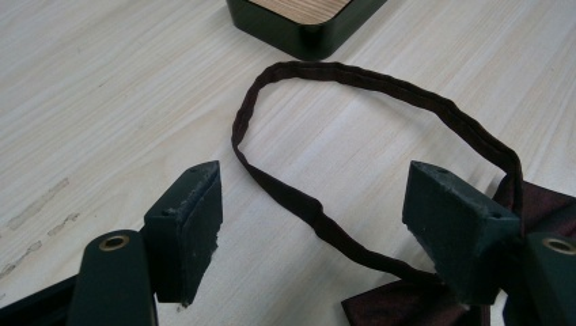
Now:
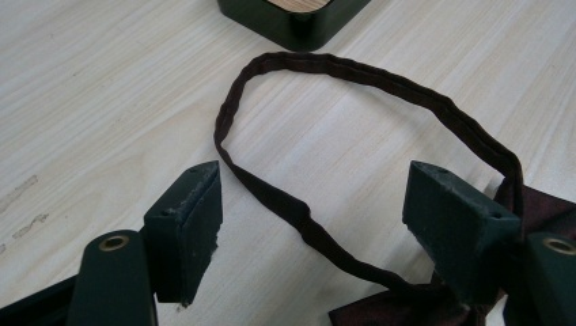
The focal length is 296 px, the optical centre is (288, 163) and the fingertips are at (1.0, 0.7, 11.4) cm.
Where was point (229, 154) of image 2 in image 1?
[245, 156]
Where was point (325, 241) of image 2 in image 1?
[338, 234]
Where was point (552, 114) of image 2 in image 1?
[552, 115]
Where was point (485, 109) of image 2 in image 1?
[487, 111]
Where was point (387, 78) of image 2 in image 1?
[393, 83]
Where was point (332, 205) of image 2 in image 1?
[343, 202]
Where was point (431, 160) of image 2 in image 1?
[433, 160]
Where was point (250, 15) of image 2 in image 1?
[262, 28]
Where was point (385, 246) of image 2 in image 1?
[394, 239]
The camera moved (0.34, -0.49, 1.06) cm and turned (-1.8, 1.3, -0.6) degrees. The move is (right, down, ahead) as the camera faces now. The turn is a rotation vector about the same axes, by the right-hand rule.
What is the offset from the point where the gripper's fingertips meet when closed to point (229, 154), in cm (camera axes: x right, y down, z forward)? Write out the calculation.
Match in image 1: (245, 156)
Lens distortion: small
Without the rotation = (245, 156) rotated by (1.8, -1.3, 0.6) degrees = (238, 146)
Parallax in x = 238 − 229 = 9 px, too small to triangulate
Estimated depth ≈ 16.7 cm
Right of the camera = (x − centre x) × depth ÷ focal length = (229 − 288) × 16.7 ÷ 296 = -3.3 cm
Down from the camera = (y − centre y) × depth ÷ focal length = (154 − 163) × 16.7 ÷ 296 = -0.5 cm
Offset = (right, down, depth) − fingertips = (-3.3, -0.5, 16.7) − (1.0, 0.7, 11.4) = (-4.3, -1.2, 5.3) cm
Is that point where the fingertips would close? no
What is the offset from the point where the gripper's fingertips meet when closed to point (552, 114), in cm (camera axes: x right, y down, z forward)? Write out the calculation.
Match in image 1: (552, 115)
Lens distortion: small
Without the rotation = (552, 115) rotated by (1.8, -1.3, 0.6) degrees = (542, 109)
Parallax in x = 542 − 552 = -10 px
Pixels from centre = 542 − 288 = 254 px
Depth = (focal length × move right − pixels from centre × move ahead) ÷ parallax = (296 × 0.34 − 254 × 1.06) ÷ (-10) = (100.64 − 269.24) ÷ (-10) = -168.6 ÷ (-10) = 16.9 cm
Right of the camera ≈ 15.3 cm
Down from the camera ≈ -2.8 cm
Offset = (right, down, depth) − fingertips = (15.3, -2.8, 16.9) − (1.0, 0.7, 11.4) = (14.3, -3.5, 5.5) cm
Is that point where the fingertips would close? no
